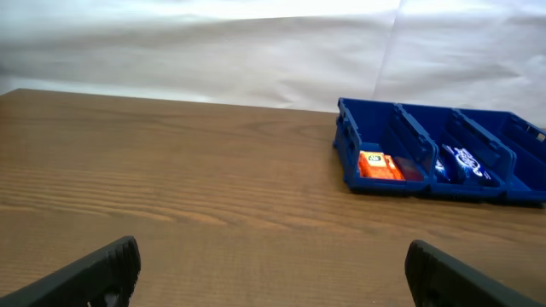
**Question:** Please identify which of the surface at x=519, y=39 and the wooden table at x=171, y=170 is nearest the camera.
**Answer:** The wooden table at x=171, y=170.

**Question:** Who is nearer to the camera, the surface at x=302, y=291 or the tray at x=346, y=147?
**Answer:** The surface at x=302, y=291.

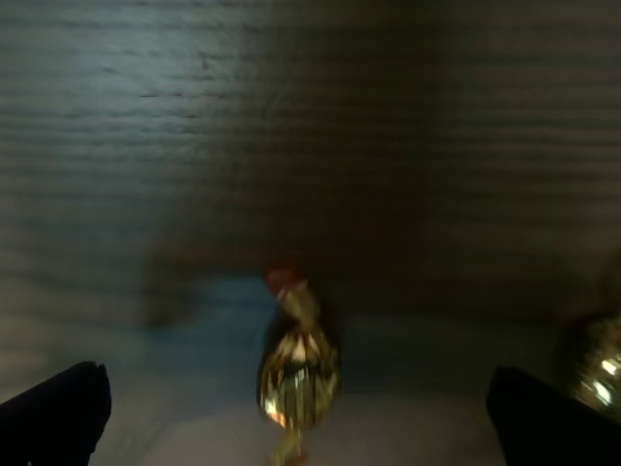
**Question:** Please identify which of the surface at x=227, y=440 and the surface at x=45, y=82 is nearest the camera.
**Answer:** The surface at x=45, y=82.

**Question:** Who is nearer to the camera, the surface at x=108, y=158 or the surface at x=435, y=390?
**Answer:** The surface at x=108, y=158.

